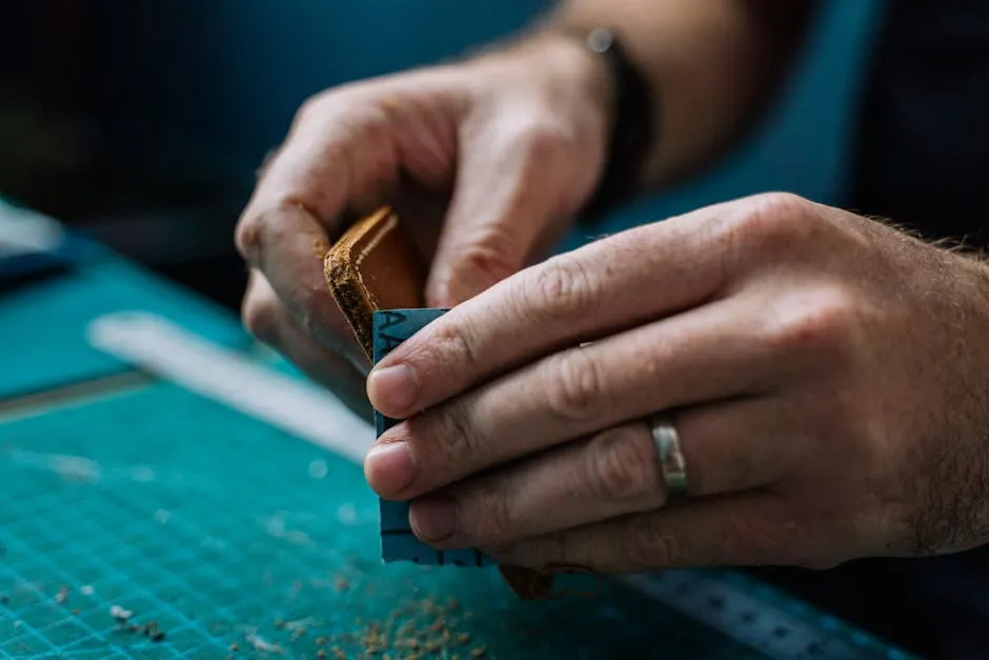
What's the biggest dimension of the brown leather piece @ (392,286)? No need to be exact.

about 4 inches

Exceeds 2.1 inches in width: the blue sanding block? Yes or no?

no

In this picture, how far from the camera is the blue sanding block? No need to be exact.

about 16 inches

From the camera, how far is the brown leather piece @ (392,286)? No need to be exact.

about 16 inches

